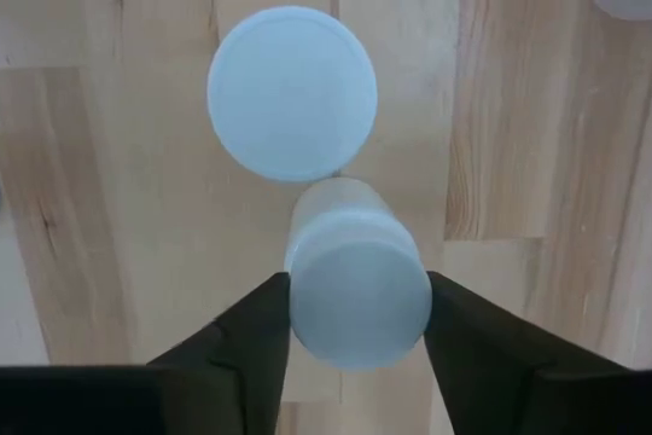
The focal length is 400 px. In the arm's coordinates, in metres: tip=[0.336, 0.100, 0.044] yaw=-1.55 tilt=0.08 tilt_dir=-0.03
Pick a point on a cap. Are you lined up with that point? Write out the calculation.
Cap: pixel (307, 307)
Going straight down, the gripper lands at: (355, 288)
Gap right in the picture ≈ -0.012 m
Gap up in the picture ≈ 0.002 m
Picture right, in the arm's axes = (cos(yaw), sin(yaw)) = (cos(-1.55), sin(-1.55)) = (0.021, -1.000)
Picture up, in the arm's axes = (-sin(yaw), cos(yaw)) = (1.000, 0.021)
Move = gap right · picture right + gap up · picture up = -0.012 · (0.021, -1.000) + 0.002 · (1.000, 0.021) = (0.002, 0.012) m
Target = tip + move = (0.336, 0.100) + (0.002, 0.012) = (0.338, 0.112) m
Distance to move = √(0.002² + 0.012²) = 0.012 m
Lined up (within 0.02 m)? 0.012 < 0.02, so yes
